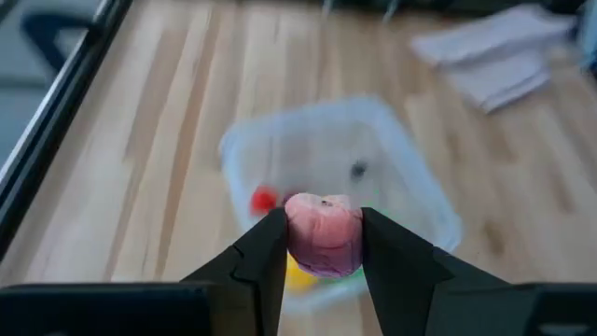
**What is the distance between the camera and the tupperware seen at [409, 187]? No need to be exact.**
About 34 cm.

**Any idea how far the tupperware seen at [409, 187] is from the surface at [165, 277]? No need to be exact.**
About 27 cm.

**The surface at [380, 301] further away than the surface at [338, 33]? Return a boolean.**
False

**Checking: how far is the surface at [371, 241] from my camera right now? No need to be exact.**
About 9 cm.

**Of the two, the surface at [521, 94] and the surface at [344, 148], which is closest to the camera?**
The surface at [344, 148].

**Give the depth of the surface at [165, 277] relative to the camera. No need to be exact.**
About 27 cm.

